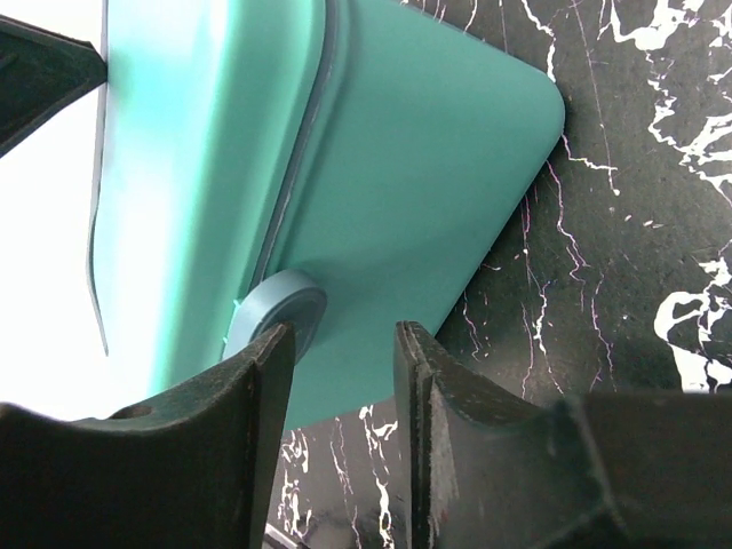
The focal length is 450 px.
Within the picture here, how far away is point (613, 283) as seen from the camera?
18.6 centimetres

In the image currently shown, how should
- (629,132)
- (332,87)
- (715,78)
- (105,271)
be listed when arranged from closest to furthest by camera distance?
(332,87) → (715,78) → (629,132) → (105,271)

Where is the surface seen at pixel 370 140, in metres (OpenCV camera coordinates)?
(0.001, -0.043, 0.139)

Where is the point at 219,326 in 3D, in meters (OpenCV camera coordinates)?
(-0.054, 0.017, 0.164)

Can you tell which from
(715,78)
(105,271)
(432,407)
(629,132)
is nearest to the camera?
(432,407)

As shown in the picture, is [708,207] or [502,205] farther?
[502,205]

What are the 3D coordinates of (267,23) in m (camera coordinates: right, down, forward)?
(-0.025, -0.063, 0.110)

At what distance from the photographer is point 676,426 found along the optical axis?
0.033 m

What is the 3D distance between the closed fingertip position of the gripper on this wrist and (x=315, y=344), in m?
0.048

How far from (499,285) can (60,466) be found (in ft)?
0.701

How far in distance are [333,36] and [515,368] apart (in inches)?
6.84

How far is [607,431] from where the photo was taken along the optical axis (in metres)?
0.033

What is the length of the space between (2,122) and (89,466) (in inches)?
7.59

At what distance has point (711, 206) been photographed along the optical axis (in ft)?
0.520

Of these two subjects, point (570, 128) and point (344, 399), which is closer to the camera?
point (570, 128)

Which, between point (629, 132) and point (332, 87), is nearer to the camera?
point (332, 87)

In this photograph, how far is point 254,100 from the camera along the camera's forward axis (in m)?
0.117

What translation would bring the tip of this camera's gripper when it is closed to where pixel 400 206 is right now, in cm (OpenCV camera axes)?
(2.1, -4.3, 1.6)

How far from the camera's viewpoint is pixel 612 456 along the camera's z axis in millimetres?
32

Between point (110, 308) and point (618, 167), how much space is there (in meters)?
0.245

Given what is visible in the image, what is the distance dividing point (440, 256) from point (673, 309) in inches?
3.64

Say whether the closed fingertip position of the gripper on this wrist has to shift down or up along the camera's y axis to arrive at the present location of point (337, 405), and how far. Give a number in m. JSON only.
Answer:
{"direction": "down", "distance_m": 0.053}

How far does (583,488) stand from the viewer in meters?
0.033

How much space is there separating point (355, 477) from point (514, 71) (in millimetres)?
291

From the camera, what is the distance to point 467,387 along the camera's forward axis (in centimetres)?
8.8

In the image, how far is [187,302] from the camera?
0.496ft

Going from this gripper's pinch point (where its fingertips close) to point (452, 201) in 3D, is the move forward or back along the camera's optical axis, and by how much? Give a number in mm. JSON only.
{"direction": "forward", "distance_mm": 30}
